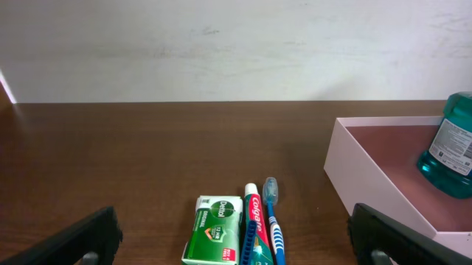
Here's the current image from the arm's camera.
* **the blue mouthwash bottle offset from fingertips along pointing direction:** 21 centimetres
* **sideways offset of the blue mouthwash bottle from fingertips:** 29 centimetres right
